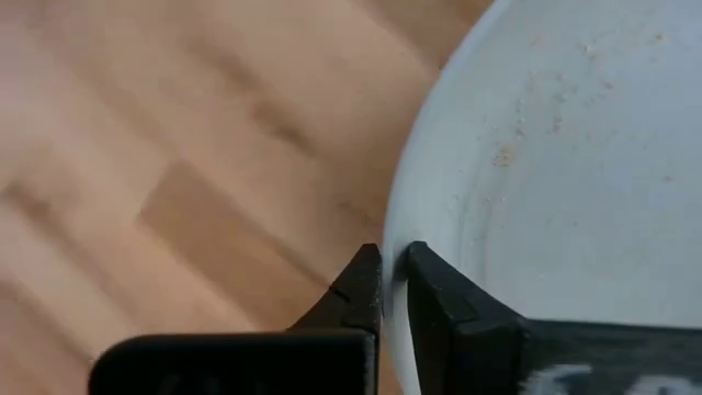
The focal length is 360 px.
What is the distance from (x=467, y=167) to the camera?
117mm

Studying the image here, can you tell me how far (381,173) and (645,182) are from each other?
0.280 ft

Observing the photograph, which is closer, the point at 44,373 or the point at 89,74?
the point at 89,74

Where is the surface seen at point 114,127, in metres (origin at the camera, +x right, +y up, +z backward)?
(-0.107, 0.030, -0.154)

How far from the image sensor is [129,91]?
0.148 meters

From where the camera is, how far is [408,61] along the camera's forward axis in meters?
0.121

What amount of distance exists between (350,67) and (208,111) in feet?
0.199

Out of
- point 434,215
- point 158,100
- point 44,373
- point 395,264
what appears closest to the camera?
point 395,264

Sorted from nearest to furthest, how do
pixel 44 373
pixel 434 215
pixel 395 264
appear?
pixel 395 264 < pixel 434 215 < pixel 44 373

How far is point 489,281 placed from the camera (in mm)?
126

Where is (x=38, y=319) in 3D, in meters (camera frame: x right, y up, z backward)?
(-0.177, -0.068, -0.195)

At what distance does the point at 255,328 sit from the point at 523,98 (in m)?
0.144

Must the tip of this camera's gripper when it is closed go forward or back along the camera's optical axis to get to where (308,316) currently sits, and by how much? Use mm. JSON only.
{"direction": "back", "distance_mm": 45}

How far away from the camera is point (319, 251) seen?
146 mm

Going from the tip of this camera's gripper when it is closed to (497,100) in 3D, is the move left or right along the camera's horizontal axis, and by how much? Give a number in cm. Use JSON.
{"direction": "right", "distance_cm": 3.3}

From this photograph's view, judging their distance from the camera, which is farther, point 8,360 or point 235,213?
point 8,360

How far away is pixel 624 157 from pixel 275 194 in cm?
12.3

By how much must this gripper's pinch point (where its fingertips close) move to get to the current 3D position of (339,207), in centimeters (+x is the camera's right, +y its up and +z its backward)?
(-1.8, 1.4, -3.0)

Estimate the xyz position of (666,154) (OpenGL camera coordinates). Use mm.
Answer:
(96, 13, -109)

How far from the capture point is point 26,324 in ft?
0.650

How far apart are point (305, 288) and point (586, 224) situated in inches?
4.27

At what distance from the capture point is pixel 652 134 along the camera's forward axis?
0.356 ft

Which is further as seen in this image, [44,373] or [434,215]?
[44,373]

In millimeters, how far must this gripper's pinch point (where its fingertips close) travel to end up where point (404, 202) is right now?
17

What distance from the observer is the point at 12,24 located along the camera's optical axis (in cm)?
15.3

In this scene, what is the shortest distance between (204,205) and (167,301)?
57 mm

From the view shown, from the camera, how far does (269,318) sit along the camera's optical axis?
0.159 metres
